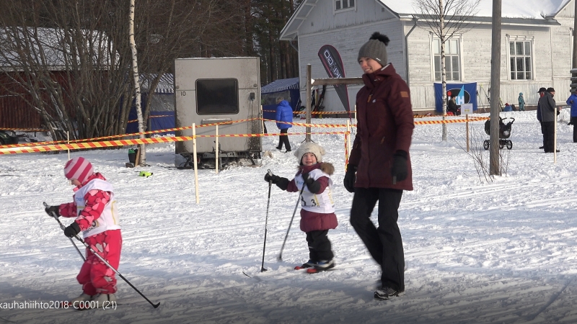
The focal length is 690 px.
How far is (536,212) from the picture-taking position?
8.61 metres

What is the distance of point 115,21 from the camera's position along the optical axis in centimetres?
2195

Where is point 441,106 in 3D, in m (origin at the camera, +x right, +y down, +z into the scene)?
(7.09, -2.56, 32.25)

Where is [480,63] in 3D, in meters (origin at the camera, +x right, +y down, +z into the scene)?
(9.24, -4.77, 33.38)

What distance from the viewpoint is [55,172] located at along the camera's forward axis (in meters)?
16.8

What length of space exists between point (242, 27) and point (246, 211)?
862 inches

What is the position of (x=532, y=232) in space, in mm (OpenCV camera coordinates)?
(2529, 736, 7191)

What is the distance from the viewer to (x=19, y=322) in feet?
15.2

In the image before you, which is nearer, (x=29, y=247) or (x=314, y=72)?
(x=29, y=247)

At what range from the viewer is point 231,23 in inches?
977

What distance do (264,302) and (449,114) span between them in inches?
977

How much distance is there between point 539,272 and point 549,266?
246 millimetres

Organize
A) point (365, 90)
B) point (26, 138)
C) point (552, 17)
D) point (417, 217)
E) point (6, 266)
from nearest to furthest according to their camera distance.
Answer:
point (365, 90)
point (6, 266)
point (417, 217)
point (26, 138)
point (552, 17)

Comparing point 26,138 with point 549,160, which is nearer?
point 549,160

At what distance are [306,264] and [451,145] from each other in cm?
1579

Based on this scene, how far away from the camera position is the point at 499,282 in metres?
5.20

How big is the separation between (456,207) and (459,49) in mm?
24527

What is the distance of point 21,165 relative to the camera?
1914 cm

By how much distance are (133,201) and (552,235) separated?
6.72 m

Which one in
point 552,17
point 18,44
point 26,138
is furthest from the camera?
point 552,17

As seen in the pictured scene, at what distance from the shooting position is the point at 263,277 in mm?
5738

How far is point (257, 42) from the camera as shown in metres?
54.0

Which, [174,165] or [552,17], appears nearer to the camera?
[174,165]
